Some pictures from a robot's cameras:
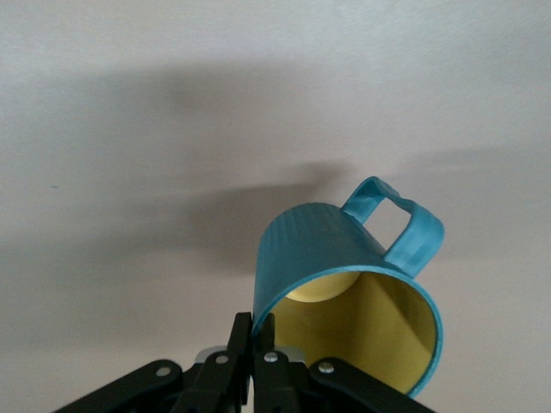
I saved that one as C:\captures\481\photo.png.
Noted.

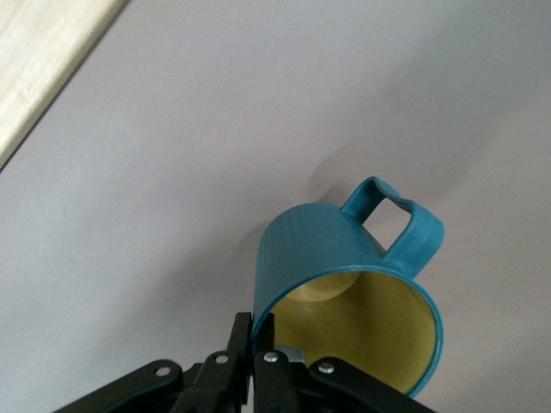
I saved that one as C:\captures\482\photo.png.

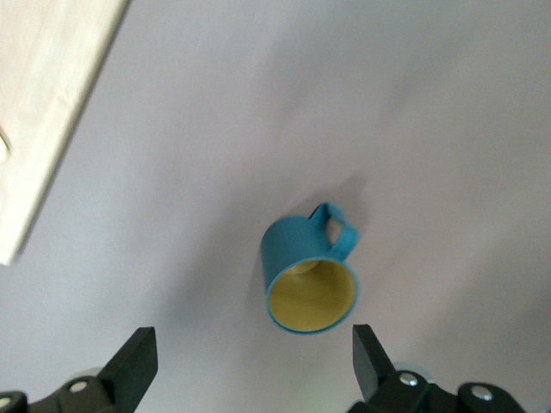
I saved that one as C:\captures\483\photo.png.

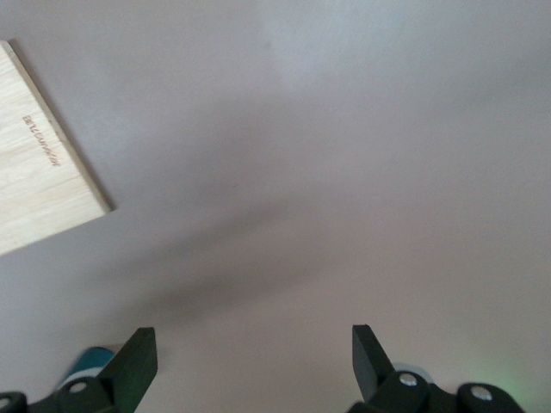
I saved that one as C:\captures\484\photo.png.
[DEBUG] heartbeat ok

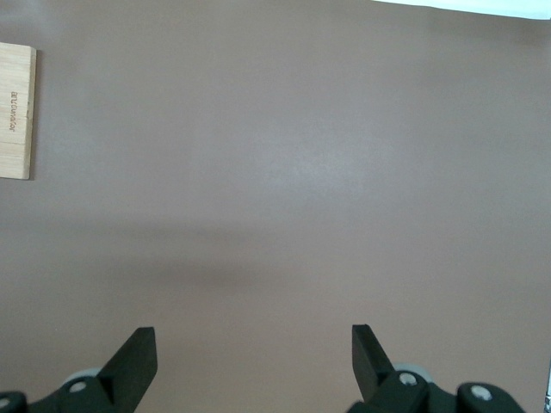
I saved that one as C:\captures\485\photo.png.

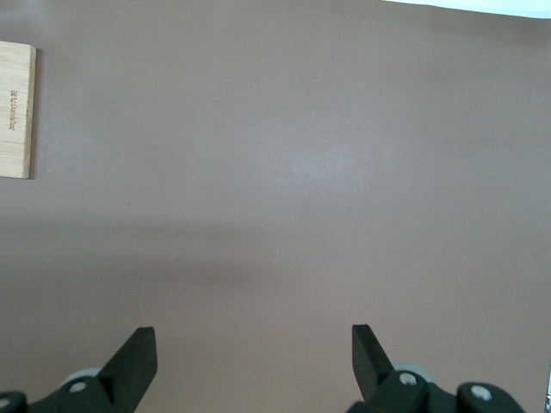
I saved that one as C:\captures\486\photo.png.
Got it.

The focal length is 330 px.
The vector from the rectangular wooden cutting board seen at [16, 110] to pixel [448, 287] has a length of 0.879 m.
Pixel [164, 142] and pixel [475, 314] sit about 0.698 m from each other.
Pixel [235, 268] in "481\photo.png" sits 0.301 m from the camera.
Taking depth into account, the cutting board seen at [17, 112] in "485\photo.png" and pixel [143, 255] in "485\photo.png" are 0.341 m apart.
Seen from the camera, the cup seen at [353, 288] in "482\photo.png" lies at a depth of 0.210 m.
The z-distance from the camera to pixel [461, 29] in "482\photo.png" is 0.240 m.
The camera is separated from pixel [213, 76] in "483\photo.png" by 0.299 m.
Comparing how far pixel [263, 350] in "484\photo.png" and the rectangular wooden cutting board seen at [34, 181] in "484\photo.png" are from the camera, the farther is pixel [263, 350] in "484\photo.png".
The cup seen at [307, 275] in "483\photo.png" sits 0.350 m from the camera.
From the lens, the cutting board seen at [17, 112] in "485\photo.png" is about 0.596 m away.
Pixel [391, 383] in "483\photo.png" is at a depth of 0.103 m.
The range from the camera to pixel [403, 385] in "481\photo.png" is 0.140 m.
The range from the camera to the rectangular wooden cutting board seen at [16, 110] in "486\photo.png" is 0.594 m.
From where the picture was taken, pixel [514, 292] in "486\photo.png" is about 0.663 m away.
